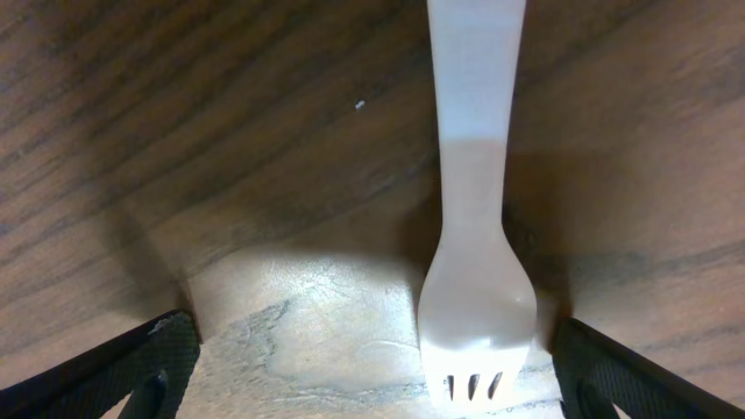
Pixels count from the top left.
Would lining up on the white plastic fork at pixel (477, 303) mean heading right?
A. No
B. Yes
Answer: B
